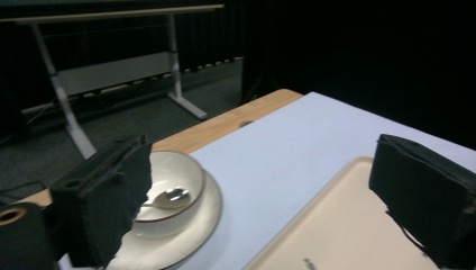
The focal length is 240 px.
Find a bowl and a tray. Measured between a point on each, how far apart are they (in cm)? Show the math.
Bowl: pixel (177, 171), depth ≈ 32.8 cm
Tray: pixel (342, 235), depth ≈ 31.8 cm
Gap across the image ≈ 23.4 cm
Depth gap = 32.8 − 31.8 = 1.0 cm
Straight-line distance = √(gap across the image² + depth gap²) = √(23.4² + 1.0²) = 23.4 cm
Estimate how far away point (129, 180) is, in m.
0.08
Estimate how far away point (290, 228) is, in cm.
31.5
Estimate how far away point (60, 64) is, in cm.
152.0
